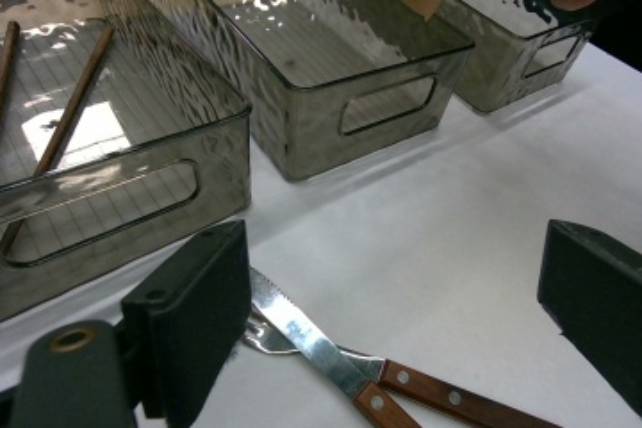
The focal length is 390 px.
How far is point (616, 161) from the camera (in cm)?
35.3
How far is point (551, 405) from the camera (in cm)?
20.3
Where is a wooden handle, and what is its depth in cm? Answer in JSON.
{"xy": [464, 405], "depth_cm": 18.6}
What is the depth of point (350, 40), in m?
0.388
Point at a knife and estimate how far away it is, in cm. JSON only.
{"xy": [371, 400], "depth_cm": 17.9}
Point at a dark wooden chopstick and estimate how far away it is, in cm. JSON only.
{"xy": [65, 129], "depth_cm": 25.3}
